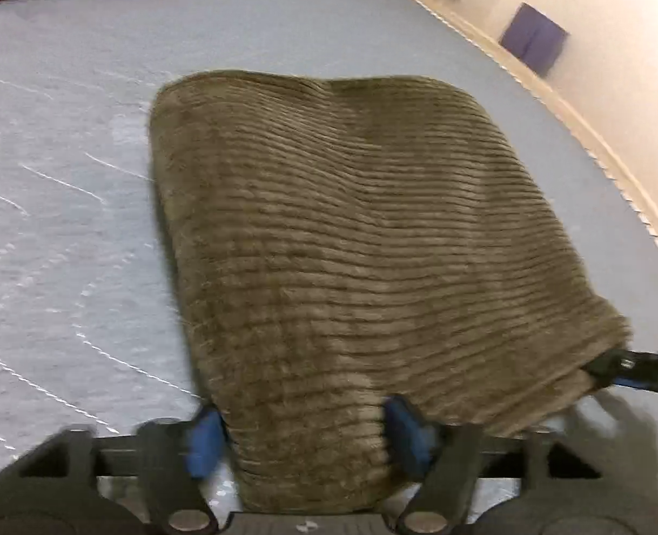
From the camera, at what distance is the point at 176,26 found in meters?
0.470

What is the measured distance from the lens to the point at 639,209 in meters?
0.719

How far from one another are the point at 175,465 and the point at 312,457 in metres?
0.061

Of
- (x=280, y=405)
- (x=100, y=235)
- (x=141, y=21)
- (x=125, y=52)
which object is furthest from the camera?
(x=141, y=21)

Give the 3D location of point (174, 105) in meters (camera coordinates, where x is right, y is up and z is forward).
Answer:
(-0.080, 0.087, 0.188)

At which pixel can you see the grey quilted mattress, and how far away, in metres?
(24, 247), 0.200 metres

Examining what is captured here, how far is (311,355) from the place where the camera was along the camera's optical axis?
13.7 cm

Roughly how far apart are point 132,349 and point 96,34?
46.6cm

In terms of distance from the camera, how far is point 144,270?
225mm

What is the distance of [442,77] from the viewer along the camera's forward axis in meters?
0.684

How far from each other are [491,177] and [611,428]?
0.823 feet

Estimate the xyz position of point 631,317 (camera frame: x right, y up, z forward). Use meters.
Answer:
(0.412, -0.055, 0.425)

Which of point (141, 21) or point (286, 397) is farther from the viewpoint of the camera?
point (141, 21)

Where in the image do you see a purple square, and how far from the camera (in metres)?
[534, 39], 1.089 metres

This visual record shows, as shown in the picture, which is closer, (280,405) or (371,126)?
(280,405)

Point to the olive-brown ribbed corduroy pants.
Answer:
[353, 247]

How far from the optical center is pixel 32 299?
0.183m

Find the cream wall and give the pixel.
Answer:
(645,26)

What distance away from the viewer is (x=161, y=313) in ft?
0.694

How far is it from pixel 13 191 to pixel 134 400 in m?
0.188

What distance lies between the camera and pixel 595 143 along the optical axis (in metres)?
0.809
